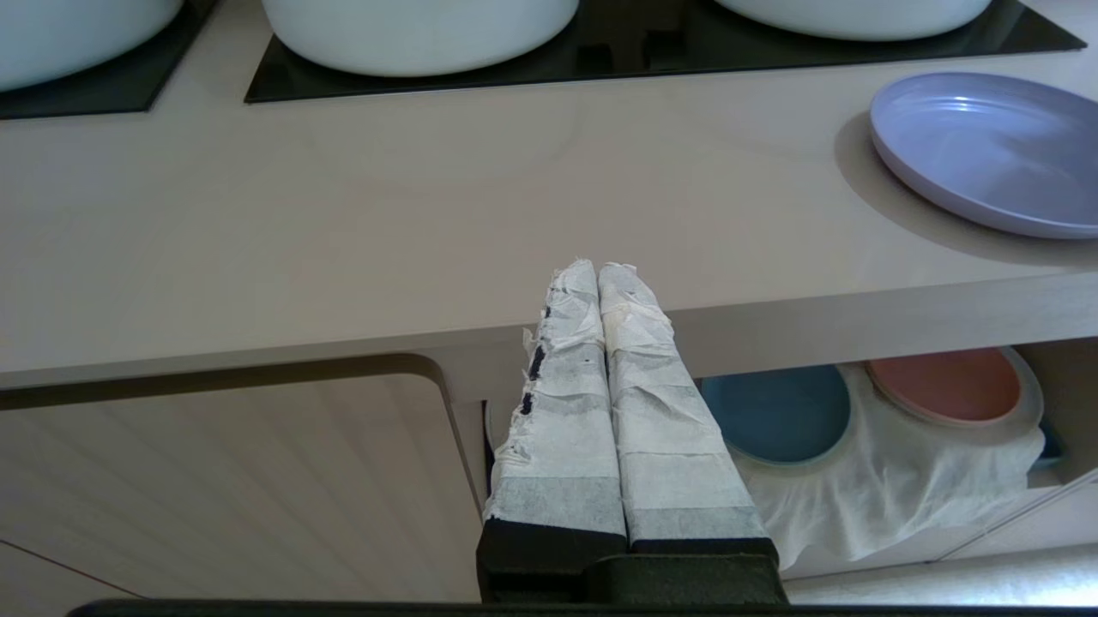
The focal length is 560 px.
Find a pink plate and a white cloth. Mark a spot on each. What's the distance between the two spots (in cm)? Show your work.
Pink plate: pixel (958, 386), depth ≈ 79.0 cm
White cloth: pixel (913, 476), depth ≈ 74.7 cm
Difference across the image ≈ 14.8 cm
Depth difference = 79.0 − 74.7 = 4.3 cm
Total distance = √(difference across the image² + depth difference²) = √(14.8² + 4.3²) = 15.4 cm
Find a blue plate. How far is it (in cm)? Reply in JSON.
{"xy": [779, 410], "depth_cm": 78.2}
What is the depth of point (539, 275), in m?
0.364
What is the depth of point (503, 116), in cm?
48.7
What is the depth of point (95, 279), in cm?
37.3
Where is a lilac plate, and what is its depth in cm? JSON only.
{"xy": [985, 138], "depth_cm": 46.1}
